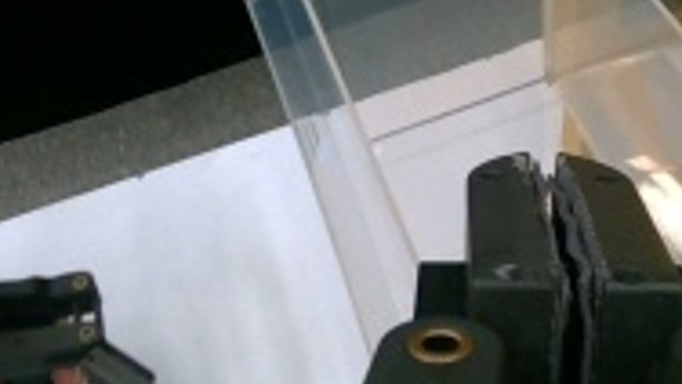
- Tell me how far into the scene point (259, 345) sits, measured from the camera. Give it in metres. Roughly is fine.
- Roughly 0.46 meters from the viewpoint.
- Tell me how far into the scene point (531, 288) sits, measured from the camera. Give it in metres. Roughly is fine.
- Roughly 0.08 meters from the viewpoint.
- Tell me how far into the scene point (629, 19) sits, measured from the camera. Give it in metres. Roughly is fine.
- Roughly 0.17 meters from the viewpoint.
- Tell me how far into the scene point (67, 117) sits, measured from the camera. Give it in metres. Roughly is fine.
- Roughly 1.37 meters from the viewpoint.
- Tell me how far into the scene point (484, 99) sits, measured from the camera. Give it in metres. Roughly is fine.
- Roughly 0.25 meters from the viewpoint.
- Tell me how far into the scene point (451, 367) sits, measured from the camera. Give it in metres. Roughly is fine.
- Roughly 0.07 meters from the viewpoint.
